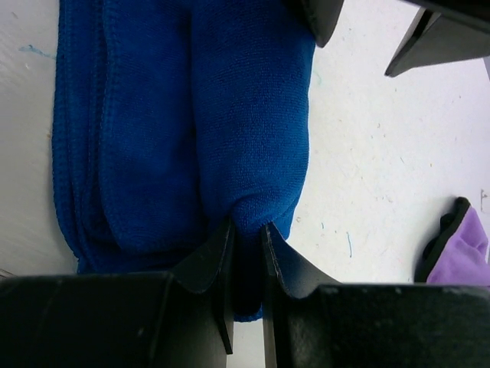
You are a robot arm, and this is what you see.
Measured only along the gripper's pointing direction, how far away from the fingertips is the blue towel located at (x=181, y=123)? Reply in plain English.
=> Ignoring sideways offset, the blue towel is ahead of the fingertips along the approach axis by 4.3 cm.
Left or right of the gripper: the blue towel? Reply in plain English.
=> Relative to the end effector, the blue towel falls on the left.
